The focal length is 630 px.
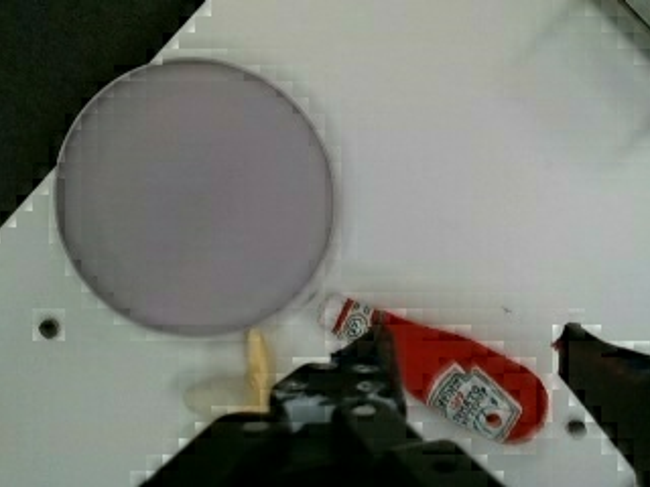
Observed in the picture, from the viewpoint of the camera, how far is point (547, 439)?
56.8 cm

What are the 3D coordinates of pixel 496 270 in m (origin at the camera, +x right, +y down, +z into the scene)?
(0.158, 0.025, 0.570)

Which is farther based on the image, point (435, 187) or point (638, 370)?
point (435, 187)

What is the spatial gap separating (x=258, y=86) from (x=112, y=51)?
2.658 ft

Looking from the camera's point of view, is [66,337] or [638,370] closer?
[638,370]

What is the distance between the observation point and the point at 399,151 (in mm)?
573

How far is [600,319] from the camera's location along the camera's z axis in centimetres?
56.7

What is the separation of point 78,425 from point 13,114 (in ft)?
2.919

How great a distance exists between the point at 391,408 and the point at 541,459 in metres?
0.519

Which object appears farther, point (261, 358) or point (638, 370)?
point (261, 358)

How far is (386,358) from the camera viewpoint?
0.139 meters

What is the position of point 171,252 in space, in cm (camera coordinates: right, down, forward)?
(-13.7, 0.8, 56.9)

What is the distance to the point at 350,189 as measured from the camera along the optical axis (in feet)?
1.882

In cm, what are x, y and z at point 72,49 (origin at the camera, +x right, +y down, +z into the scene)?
(-49.3, -37.9, 125.3)

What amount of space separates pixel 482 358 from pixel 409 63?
0.274m

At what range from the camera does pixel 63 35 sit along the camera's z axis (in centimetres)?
125.2

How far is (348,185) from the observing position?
0.574m

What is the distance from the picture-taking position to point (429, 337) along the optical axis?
1.777ft

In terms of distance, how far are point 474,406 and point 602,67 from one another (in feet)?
1.090

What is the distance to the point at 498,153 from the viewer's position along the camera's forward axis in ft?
1.875

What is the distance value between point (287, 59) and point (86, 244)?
24.4 centimetres
